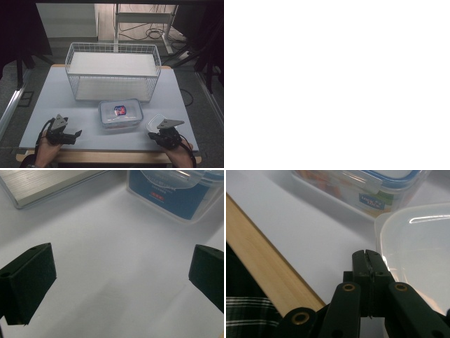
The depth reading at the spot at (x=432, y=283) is 14.7 cm.
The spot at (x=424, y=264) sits 15.7 cm from the camera.
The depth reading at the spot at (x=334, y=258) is 17.8 cm.
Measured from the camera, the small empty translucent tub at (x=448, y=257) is 15.4 cm away.
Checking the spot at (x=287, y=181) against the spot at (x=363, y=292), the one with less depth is the spot at (x=363, y=292).
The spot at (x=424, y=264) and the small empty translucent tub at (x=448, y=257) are 2.8 cm apart.
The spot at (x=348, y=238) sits 18.4 cm from the camera.
